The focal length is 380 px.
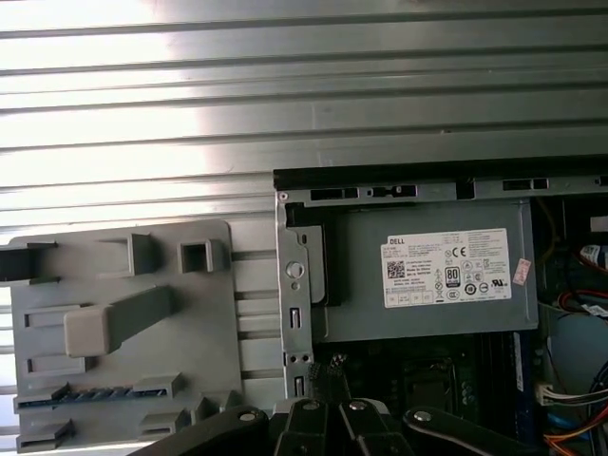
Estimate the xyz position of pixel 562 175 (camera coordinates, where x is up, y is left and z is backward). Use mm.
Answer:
(34, -152, -217)

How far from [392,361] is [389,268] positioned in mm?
174

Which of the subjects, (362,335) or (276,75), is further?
(276,75)

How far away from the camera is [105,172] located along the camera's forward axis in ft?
1.245

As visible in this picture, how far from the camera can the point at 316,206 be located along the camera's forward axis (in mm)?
214

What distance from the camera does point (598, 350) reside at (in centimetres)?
37.9

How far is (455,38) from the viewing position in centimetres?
38.8

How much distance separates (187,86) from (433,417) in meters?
0.378

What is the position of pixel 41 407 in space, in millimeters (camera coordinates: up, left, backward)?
(-160, 240, -343)

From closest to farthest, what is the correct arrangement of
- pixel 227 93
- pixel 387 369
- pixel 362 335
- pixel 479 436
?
pixel 479 436
pixel 362 335
pixel 387 369
pixel 227 93

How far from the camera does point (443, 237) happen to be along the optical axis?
225 millimetres

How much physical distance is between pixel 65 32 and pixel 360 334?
16.46 inches

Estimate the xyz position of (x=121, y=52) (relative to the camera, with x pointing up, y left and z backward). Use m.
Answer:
(0.186, 0.187, -0.383)

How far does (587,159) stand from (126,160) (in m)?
0.382

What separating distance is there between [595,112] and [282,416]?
0.454 metres

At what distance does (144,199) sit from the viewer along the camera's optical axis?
37.9 centimetres

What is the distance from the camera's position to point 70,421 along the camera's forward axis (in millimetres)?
363

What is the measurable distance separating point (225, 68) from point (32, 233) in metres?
0.257

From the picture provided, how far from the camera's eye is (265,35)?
386 millimetres

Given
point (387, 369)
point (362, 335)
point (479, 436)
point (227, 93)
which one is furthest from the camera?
point (227, 93)

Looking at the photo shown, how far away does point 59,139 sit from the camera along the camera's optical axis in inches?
14.96

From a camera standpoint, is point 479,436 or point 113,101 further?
point 113,101

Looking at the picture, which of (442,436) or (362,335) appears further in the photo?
(362,335)
